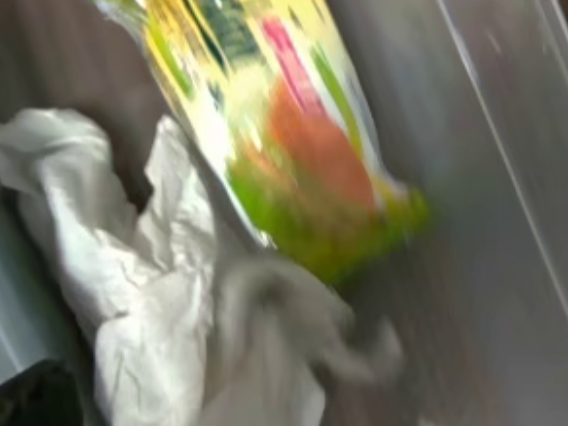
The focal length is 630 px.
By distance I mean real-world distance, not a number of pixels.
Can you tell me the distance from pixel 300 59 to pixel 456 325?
0.370ft

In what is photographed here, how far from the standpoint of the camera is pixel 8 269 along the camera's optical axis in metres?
0.198

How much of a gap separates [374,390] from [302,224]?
0.072 m

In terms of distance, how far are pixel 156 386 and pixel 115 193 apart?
0.055m

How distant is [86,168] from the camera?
7.02 inches

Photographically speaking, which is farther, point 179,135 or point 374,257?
point 374,257

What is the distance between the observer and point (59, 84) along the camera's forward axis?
0.197m

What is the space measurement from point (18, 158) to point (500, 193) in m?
0.165

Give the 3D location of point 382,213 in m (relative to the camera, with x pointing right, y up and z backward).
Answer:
(0.032, 0.000, -0.202)

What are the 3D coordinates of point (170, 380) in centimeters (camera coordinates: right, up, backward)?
(-2.8, -4.2, -16.4)

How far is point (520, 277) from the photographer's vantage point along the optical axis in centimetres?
23.7

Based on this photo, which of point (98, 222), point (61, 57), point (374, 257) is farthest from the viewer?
point (374, 257)

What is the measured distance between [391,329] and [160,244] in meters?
0.094

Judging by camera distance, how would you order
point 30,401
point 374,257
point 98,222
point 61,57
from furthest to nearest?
1. point 374,257
2. point 61,57
3. point 98,222
4. point 30,401

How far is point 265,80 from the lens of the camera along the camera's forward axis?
0.190m

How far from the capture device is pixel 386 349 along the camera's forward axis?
0.226 meters

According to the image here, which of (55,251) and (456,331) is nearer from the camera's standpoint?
(55,251)

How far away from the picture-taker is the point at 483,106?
0.758 feet

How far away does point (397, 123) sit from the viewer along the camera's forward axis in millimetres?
222

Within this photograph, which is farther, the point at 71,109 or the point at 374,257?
the point at 374,257

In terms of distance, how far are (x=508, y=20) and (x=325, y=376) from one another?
0.148m

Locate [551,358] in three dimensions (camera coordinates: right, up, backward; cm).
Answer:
(10.4, -5.7, -24.3)

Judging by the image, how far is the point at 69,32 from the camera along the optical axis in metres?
0.196
